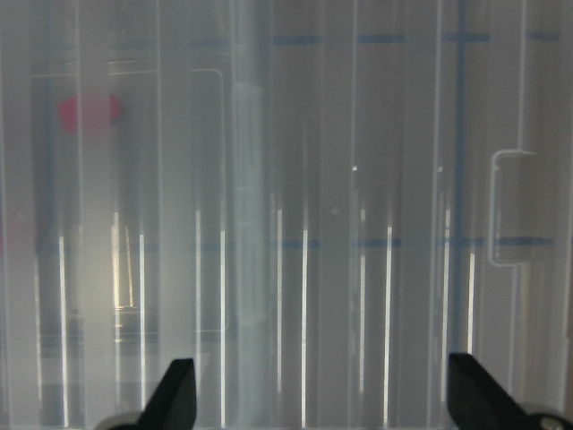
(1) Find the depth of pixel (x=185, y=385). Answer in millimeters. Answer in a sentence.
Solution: The distance between the lens and pixel (x=185, y=385) is 132 mm.
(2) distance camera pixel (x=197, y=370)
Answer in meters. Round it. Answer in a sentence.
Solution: Along the camera's viewing axis, pixel (x=197, y=370) is 0.33 m out.
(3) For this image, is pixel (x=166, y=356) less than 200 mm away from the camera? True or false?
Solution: false
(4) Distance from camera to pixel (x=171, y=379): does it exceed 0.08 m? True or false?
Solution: true
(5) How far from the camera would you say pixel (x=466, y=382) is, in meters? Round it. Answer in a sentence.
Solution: Pixel (x=466, y=382) lies at roughly 0.13 m from the camera.
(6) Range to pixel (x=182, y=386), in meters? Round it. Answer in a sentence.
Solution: Looking through the camera, pixel (x=182, y=386) is about 0.13 m away.
